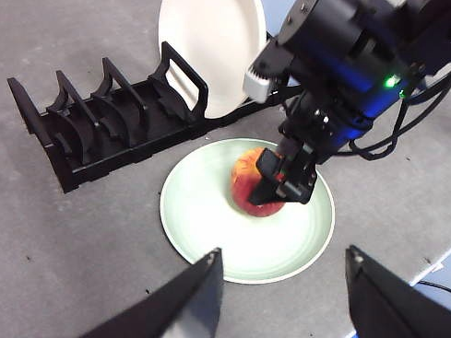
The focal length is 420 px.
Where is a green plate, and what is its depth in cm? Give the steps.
Pixel: (267, 250)
Edge pixels: (176, 165), (314, 259)
Size in pixels = √((314 − 176)² + (259 − 165)²) = 167 px
Physical size ≈ 19.7 cm
Depth = focal length × physical size ÷ size in pixels = 420 × 19.7 ÷ 167 = 49.5 cm
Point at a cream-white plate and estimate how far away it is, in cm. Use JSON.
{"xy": [211, 12], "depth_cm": 54.7}
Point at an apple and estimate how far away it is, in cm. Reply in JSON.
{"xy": [246, 176], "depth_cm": 45.1}
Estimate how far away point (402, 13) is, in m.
0.323
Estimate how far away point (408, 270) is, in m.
0.492
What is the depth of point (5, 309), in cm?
39.7
